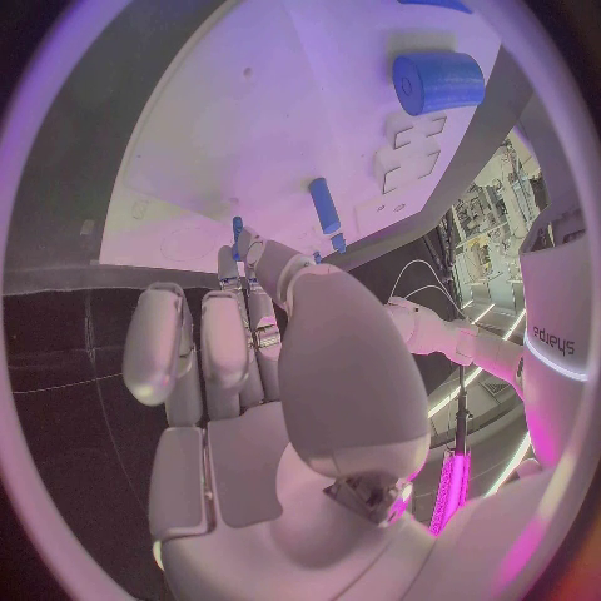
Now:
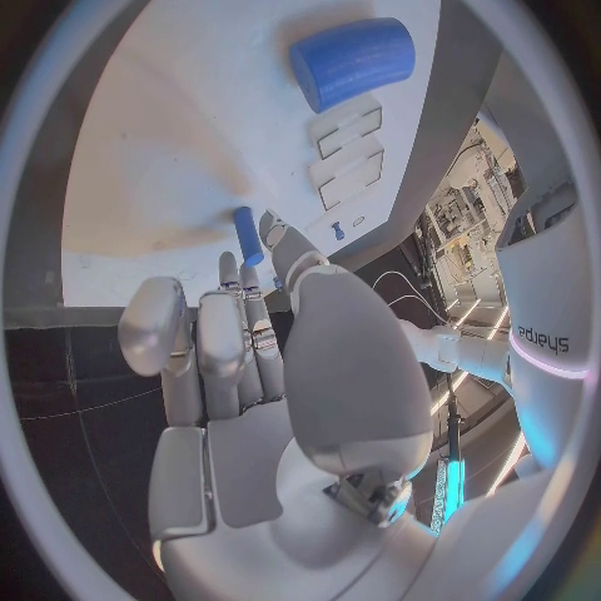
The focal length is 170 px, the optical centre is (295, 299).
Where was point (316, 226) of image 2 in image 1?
[366, 206]
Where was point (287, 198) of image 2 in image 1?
[353, 177]
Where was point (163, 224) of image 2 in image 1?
[242, 179]
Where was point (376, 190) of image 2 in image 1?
[420, 182]
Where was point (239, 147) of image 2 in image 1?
[334, 122]
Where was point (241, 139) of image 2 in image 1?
[337, 116]
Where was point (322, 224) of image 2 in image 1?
[370, 206]
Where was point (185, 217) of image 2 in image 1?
[265, 176]
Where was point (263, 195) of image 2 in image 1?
[336, 170]
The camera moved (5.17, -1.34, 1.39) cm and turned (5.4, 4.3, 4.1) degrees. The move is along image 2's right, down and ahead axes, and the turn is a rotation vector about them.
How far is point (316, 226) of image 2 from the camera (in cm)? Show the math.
Match in image 1: (366, 206)
Lens distortion: too large to triangulate
Estimated depth ≈ 22.8 cm
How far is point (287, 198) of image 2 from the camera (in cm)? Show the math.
Match in image 1: (353, 177)
Lens distortion: too large to triangulate
Estimated depth ≈ 16.1 cm
